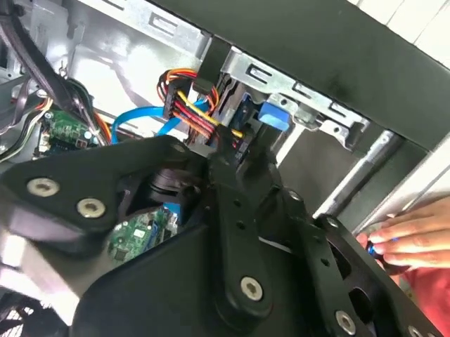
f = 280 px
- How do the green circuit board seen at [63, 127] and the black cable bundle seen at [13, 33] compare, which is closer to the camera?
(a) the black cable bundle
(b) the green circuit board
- a
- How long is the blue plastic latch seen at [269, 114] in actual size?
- 1.7 cm
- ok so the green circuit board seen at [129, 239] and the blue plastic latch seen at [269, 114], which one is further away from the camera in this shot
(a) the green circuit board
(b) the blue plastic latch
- a
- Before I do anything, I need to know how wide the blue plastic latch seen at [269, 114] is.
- 1.1 cm
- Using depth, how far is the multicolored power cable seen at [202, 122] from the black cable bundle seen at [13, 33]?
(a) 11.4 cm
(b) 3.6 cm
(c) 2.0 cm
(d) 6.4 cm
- a
